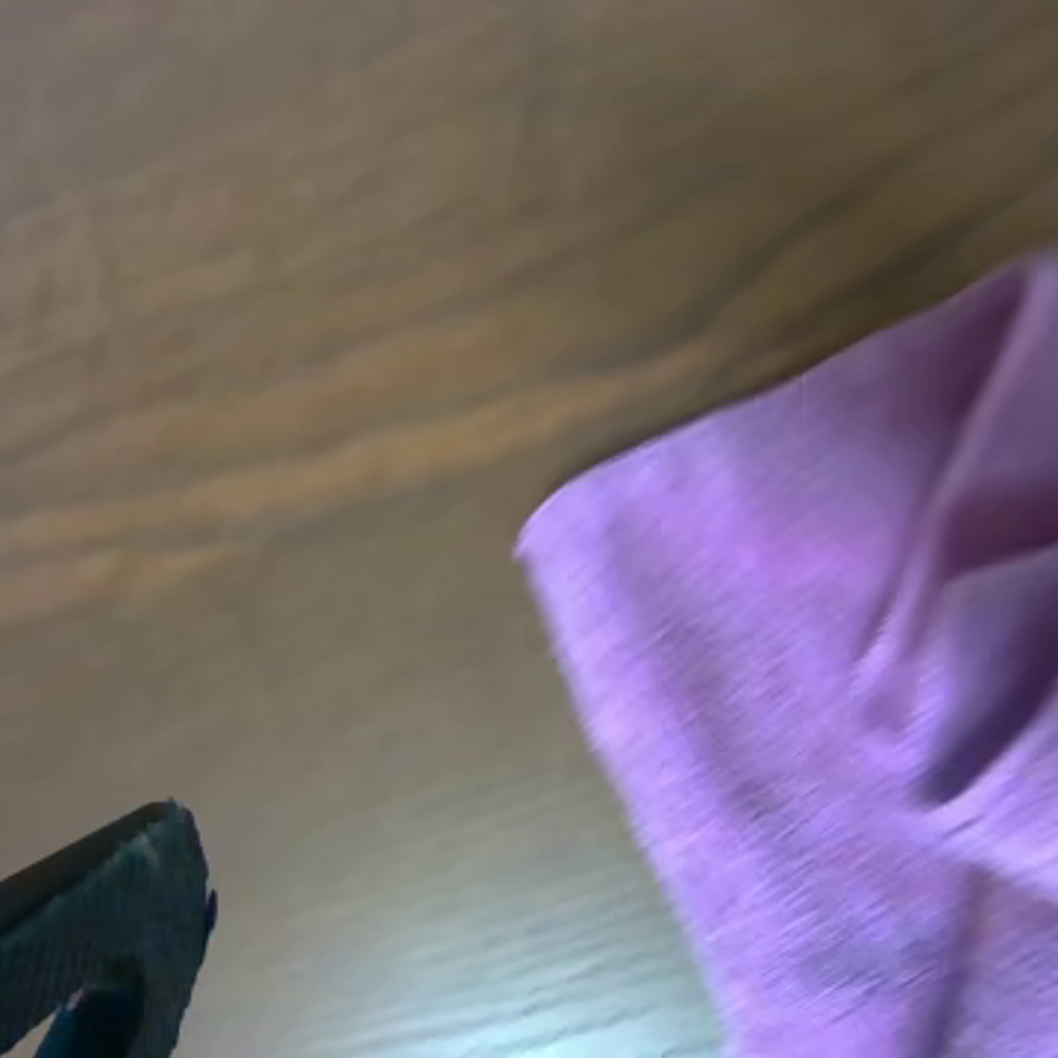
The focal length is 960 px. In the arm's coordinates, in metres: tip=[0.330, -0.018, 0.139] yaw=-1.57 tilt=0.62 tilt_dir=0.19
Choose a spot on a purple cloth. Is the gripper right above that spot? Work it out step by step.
Purple cloth: at (977, 598)
Spot straight below the gripper: (734, 770)
Error right in the picture ≈ 0.061 m
Error up in the picture ≈ 0.043 m
Picture right, in the arm's axes = (cos(yaw), sin(yaw)) = (cos(-1.57), sin(-1.57)) = (0.001, -1.000)
Picture up, in the arm's axes = (-sin(yaw), cos(yaw)) = (1.000, 0.001)
Move = error right * picture right + error up * picture up = 0.061 * (0.001, -1.000) + 0.043 * (1.000, 0.001) = (0.043, -0.061) m
New position = tip + move = (0.330, -0.018) + (0.043, -0.061) = (0.373, -0.079) m
Distance to move = sqrt(0.043^2 + (-0.061)^2) = 0.075 m
Lined up (within 0.02 m)? 0.075 >= 0.02, so no
